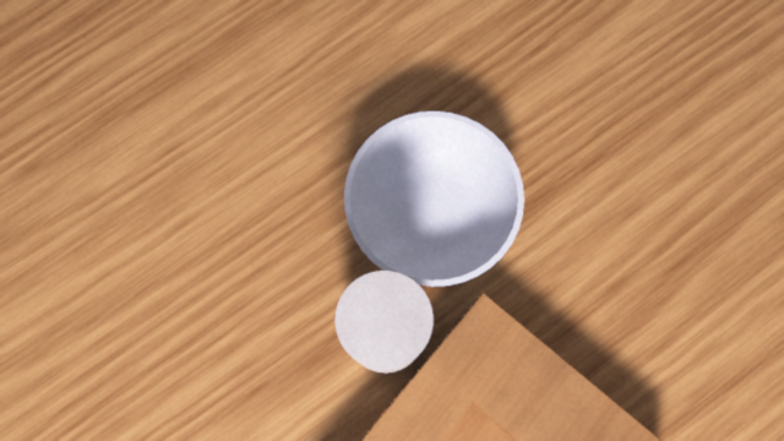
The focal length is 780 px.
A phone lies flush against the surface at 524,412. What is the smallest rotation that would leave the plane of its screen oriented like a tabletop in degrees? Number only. 0
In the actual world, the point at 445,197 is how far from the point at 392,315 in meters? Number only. 0.112
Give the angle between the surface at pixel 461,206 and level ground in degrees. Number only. 0
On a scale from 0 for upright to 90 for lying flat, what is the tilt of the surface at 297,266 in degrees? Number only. 90
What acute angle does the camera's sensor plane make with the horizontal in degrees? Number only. 12
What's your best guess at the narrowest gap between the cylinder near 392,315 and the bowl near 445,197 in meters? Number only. 0.005
